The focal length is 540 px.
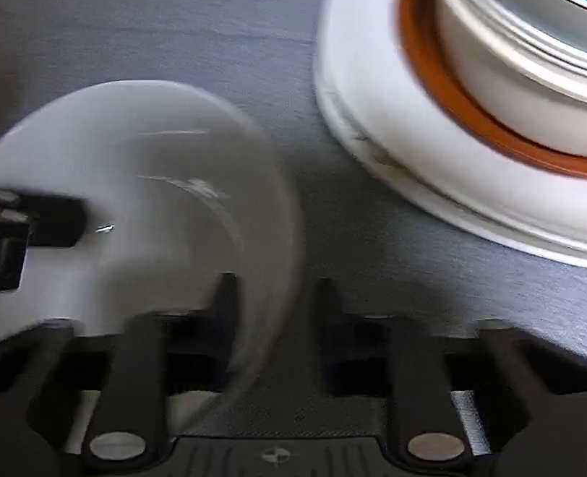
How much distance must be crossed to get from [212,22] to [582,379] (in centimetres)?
18.9

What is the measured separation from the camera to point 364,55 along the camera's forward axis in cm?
17.7

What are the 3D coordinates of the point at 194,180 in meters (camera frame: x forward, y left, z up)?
(0.157, 0.029, 0.017)

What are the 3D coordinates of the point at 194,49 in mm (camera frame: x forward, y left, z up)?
(200, 39, 73)

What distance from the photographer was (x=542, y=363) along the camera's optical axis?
81mm

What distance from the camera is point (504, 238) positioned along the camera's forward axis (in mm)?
150

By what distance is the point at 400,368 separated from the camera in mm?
80

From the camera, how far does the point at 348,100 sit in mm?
173

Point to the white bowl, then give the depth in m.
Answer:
(139, 200), 0.162 m

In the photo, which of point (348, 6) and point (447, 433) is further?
point (348, 6)

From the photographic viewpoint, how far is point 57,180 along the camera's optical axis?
0.154 metres

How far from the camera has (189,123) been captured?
0.484 ft

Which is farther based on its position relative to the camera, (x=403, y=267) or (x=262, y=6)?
(x=262, y=6)

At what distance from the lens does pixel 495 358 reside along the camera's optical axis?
0.263 feet

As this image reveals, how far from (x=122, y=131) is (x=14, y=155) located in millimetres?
34

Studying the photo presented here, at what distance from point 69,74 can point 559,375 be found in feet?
0.679

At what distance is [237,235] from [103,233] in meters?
0.045

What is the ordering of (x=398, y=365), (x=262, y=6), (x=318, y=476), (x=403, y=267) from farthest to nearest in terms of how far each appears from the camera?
1. (x=262, y=6)
2. (x=403, y=267)
3. (x=398, y=365)
4. (x=318, y=476)
